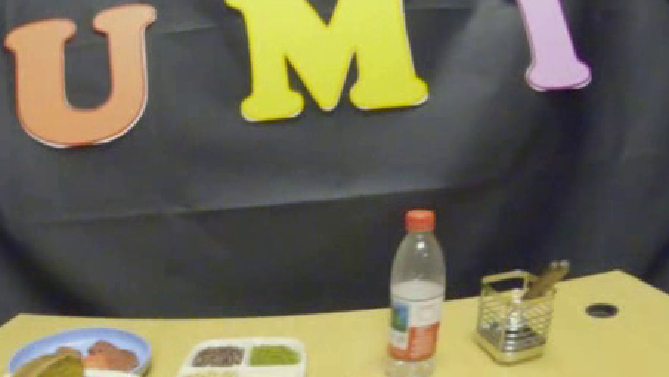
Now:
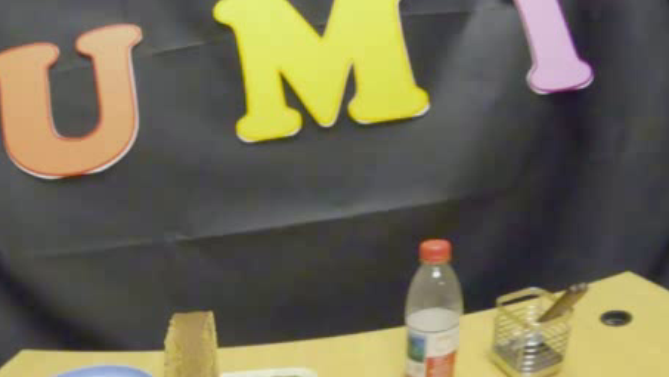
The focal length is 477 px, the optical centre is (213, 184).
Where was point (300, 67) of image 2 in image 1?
[305, 53]
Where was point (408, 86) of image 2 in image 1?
[408, 76]
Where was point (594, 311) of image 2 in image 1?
[580, 302]
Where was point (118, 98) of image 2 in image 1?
[129, 74]
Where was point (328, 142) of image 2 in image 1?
[328, 126]
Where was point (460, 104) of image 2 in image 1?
[458, 96]
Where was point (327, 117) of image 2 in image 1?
[328, 101]
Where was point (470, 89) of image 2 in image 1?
[469, 82]
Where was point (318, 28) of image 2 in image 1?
[324, 17]
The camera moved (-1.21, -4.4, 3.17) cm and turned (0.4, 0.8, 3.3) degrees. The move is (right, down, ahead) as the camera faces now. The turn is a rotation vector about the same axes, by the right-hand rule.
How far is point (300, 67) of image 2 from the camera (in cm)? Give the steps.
In image 1: (305, 53)
Lens distortion: too large to triangulate
Estimated depth ≈ 82.6 cm
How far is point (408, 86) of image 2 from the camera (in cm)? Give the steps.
In image 1: (408, 76)
Lens distortion: too large to triangulate
Estimated depth ≈ 80.4 cm
